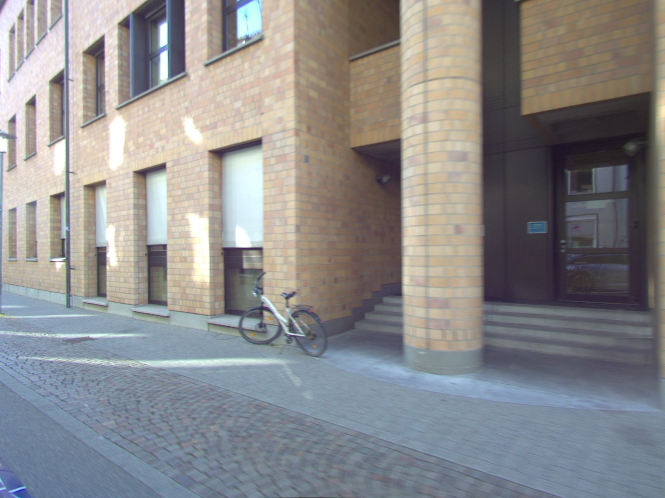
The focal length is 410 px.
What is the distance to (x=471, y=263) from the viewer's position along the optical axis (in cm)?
513

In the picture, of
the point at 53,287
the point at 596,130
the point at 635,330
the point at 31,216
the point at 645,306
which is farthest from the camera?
the point at 31,216

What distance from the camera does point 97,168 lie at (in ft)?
35.6

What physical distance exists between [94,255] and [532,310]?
11341mm

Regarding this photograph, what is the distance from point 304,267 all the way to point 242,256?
1671mm

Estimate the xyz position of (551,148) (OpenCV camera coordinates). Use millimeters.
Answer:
(4095, -1838, 7986)

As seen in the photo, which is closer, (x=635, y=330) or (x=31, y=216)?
(x=635, y=330)

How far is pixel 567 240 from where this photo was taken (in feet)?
26.8

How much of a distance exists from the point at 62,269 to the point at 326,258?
9.96 meters

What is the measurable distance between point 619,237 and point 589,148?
367cm

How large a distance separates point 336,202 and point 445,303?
3.12 m

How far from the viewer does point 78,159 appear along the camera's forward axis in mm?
11723

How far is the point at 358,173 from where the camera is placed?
8181mm

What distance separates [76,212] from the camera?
11845mm

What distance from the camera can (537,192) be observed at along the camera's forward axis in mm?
8089

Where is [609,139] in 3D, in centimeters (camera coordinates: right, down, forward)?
(503, -195, 780)

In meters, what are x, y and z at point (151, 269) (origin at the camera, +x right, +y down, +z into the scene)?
(-4.47, 0.48, 10.02)

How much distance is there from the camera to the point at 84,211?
38.0ft

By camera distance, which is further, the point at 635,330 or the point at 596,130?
the point at 596,130

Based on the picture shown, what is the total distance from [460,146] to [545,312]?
363 cm

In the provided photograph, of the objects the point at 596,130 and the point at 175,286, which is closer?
the point at 596,130

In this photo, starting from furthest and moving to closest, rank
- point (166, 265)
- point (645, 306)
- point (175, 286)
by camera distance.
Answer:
point (166, 265) > point (175, 286) > point (645, 306)

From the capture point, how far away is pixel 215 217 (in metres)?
8.03
